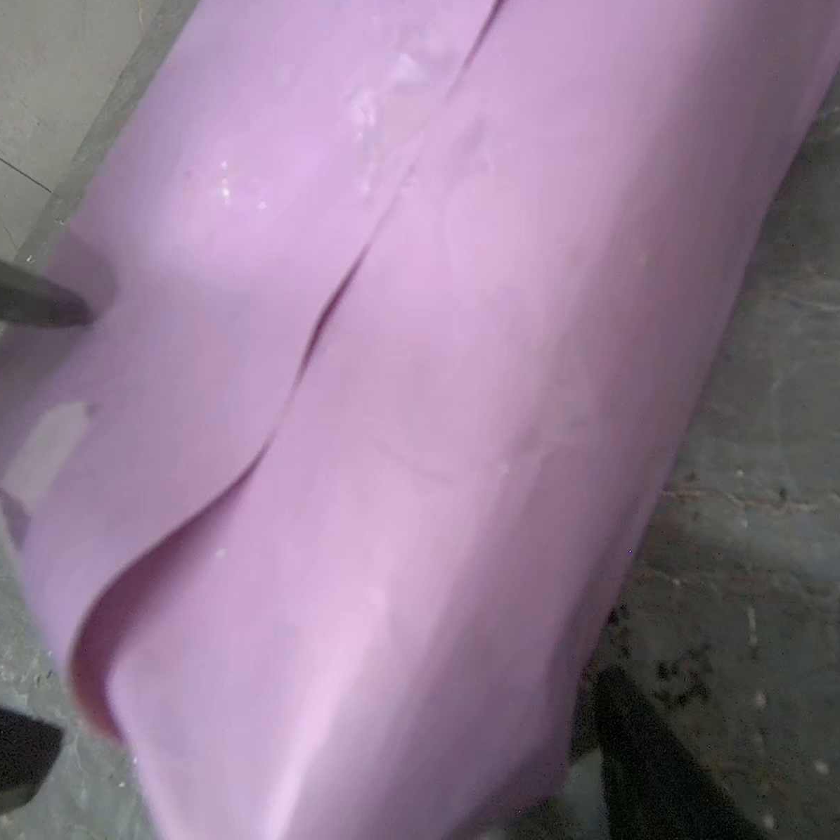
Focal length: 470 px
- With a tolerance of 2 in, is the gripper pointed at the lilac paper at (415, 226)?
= No.
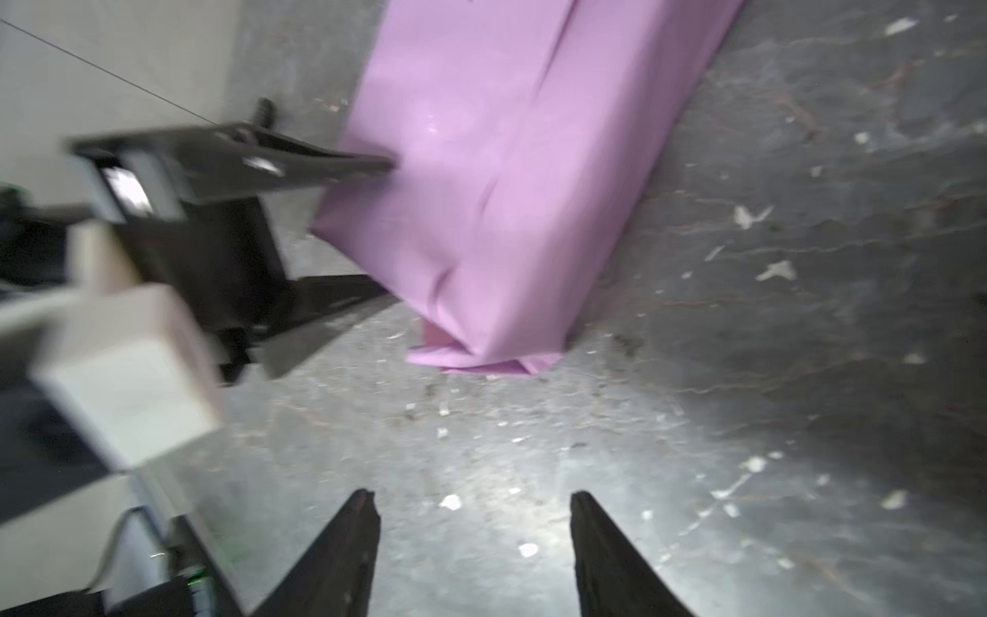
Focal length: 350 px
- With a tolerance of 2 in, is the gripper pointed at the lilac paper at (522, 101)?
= No.
